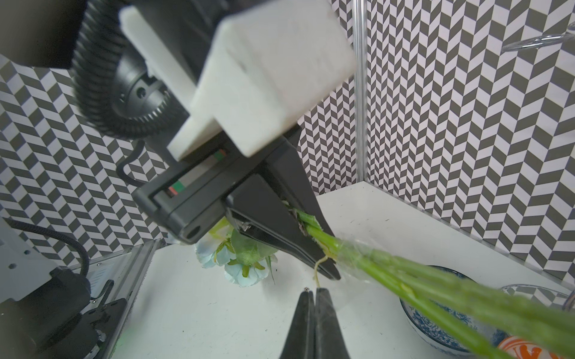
From the lens, the spot at column 302, row 140 is about 68.3 centimeters away.
Along the camera's viewing axis, the spot at column 453, row 116 is 43.9 centimeters out.
The distance from the camera to the spot at column 226, row 193 comes out to 10.2 centimeters.
Of the two, the spot at column 443, row 176 and the spot at column 286, row 224, the one nearest the camera is the spot at column 286, row 224.
Measured in 3D, the distance from the spot at column 255, row 203 to the spot at column 286, row 224 is 2.1 centimeters.
The spot at column 226, row 193 and the spot at column 453, row 116 are 52.0 centimeters apart.
Ranking the spot at column 91, row 70 and the spot at column 255, row 203 by depth, the farther comes out as the spot at column 255, row 203.
The Euclidean distance from the spot at column 302, row 140 to the spot at column 91, row 70 measures 63.1 centimeters.
